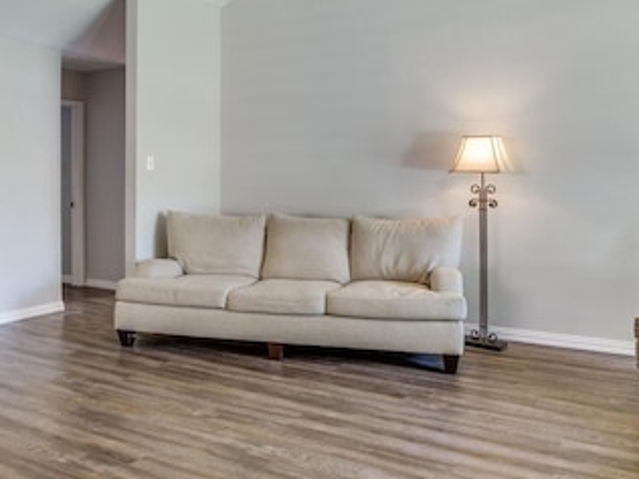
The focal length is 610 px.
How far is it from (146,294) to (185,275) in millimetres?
391

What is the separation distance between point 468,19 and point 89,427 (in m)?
3.59

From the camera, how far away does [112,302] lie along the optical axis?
5.62 meters

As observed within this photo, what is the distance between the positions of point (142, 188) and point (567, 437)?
3.17 meters

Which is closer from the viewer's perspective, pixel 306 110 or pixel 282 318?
pixel 282 318

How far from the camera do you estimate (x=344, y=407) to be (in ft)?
10.6

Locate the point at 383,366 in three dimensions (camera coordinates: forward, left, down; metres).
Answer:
(3.89, -0.38, 0.76)

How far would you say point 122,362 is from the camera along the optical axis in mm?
3880

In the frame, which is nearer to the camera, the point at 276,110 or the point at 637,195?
the point at 637,195

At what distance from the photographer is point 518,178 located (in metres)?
4.33

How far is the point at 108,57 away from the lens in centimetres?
539

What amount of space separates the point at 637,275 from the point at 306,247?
7.17ft

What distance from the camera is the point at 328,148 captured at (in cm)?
492

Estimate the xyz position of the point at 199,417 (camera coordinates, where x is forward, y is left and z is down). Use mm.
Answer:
(3056, 594, 852)

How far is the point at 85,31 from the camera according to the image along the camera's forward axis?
4.87m

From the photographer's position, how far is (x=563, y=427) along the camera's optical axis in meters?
3.01

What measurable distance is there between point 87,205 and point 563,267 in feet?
15.0

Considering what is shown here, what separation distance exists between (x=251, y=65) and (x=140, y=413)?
3.15m

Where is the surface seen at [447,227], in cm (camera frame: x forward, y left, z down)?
(428, -88, -10)

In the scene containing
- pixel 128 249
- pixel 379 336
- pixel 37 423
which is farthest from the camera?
pixel 128 249

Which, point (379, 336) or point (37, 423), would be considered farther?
point (379, 336)

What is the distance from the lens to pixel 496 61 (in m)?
4.30

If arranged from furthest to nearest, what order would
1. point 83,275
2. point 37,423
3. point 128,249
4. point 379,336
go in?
point 83,275 → point 128,249 → point 379,336 → point 37,423
